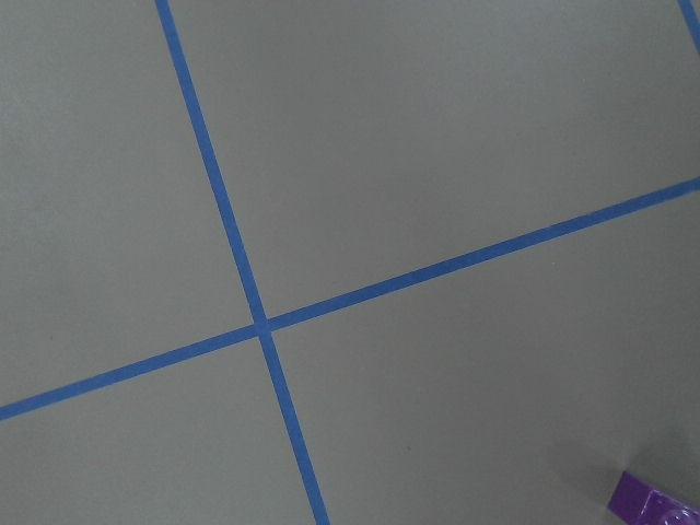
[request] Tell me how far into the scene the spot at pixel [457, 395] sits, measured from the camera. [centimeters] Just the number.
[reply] 39.4
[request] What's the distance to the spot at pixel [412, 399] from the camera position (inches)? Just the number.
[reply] 15.5
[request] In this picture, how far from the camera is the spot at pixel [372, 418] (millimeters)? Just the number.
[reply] 394
